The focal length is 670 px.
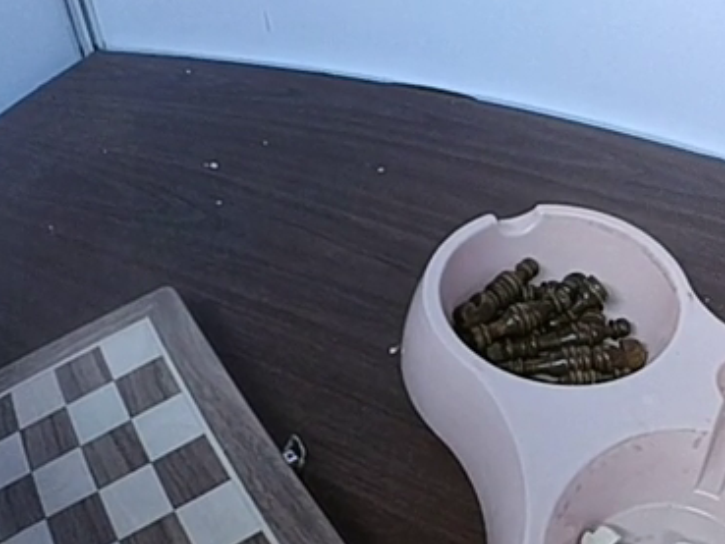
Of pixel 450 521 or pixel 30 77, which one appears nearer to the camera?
pixel 450 521

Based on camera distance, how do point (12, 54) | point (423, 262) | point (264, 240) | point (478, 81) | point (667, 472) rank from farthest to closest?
1. point (12, 54)
2. point (478, 81)
3. point (264, 240)
4. point (423, 262)
5. point (667, 472)

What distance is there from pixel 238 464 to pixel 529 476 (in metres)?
0.130

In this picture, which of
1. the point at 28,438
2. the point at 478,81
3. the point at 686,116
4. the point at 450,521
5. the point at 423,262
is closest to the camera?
the point at 450,521

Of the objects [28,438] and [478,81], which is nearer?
[28,438]

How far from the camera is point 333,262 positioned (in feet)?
1.396

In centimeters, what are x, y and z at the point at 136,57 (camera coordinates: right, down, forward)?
(-27.2, -26.1, 75.0)

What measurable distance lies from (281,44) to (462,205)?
0.340m

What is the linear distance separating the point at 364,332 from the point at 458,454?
0.099 m

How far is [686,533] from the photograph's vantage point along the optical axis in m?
0.251

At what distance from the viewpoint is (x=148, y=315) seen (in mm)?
372

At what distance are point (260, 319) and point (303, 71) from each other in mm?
348

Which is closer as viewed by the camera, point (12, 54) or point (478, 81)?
point (478, 81)

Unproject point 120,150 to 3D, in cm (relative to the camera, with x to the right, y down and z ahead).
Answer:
(-22.0, -11.3, 57.7)

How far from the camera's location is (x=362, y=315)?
0.387m

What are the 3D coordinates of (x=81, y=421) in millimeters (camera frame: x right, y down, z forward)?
(-145, 74, 317)

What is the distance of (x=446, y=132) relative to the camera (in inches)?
21.03

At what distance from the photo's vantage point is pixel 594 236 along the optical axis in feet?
1.163

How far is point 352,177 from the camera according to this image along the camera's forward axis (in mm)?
497

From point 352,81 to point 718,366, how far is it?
17.78 inches

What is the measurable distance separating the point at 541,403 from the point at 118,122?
1.690ft

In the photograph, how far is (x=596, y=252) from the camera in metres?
0.356

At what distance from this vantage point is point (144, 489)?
284mm
